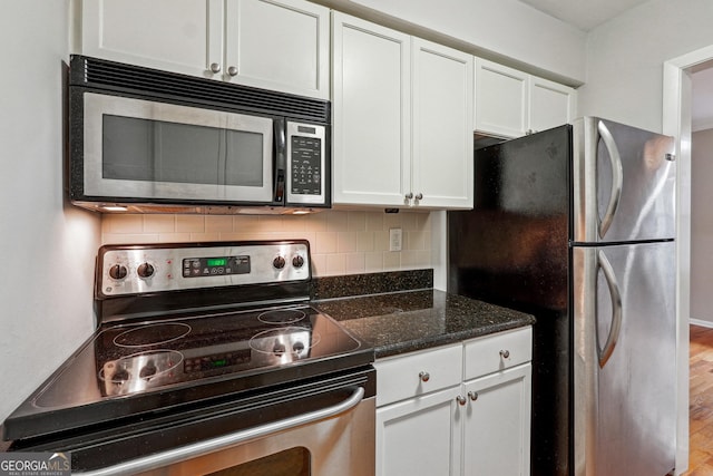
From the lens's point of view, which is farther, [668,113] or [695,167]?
[695,167]

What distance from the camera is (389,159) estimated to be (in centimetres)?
144

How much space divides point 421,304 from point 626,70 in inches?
70.5

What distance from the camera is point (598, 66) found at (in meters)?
2.03

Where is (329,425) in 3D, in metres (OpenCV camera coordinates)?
(-0.08, 0.52, 0.94)

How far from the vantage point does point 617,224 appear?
139 cm

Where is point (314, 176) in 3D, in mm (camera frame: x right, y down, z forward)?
(-155, -228, 1259)

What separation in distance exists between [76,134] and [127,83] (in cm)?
21

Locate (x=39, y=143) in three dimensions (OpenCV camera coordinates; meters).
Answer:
(-0.75, -0.22, 0.80)

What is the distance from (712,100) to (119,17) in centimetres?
507

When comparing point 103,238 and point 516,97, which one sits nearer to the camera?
point 103,238

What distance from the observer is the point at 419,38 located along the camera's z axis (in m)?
1.52

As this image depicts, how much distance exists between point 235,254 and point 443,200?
0.97m

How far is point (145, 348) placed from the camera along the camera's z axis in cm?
103

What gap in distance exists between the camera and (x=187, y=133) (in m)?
1.08

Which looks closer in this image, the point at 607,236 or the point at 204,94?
the point at 204,94

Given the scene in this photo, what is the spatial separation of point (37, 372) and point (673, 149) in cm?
255

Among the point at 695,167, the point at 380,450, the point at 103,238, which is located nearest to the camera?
the point at 380,450

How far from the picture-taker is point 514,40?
1.78 metres

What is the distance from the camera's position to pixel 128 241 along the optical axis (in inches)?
51.1

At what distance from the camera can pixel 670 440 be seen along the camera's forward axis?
1673mm

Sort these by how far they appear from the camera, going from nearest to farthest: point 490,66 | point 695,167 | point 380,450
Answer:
point 380,450 < point 490,66 < point 695,167

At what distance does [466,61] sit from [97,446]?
1898 millimetres
